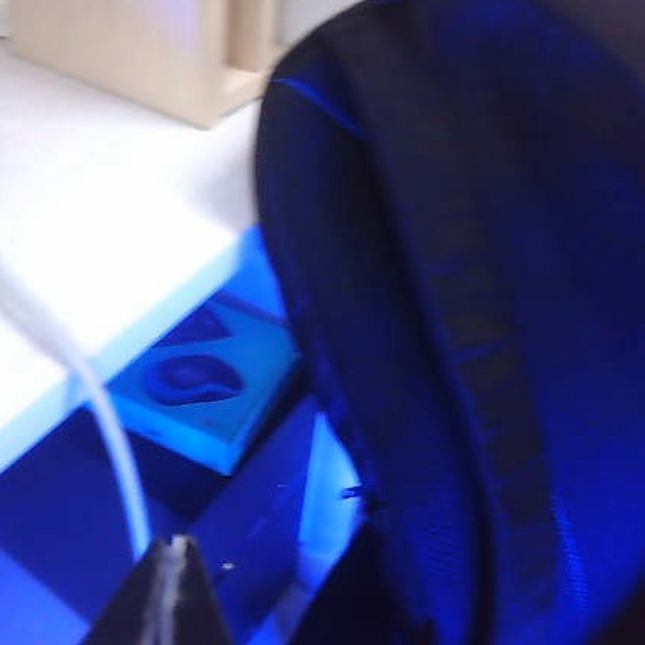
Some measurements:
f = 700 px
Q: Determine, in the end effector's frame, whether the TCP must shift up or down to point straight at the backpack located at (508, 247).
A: Down
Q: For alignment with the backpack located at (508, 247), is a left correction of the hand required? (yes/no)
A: No
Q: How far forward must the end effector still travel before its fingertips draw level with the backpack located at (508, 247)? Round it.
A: Approximately 30 cm
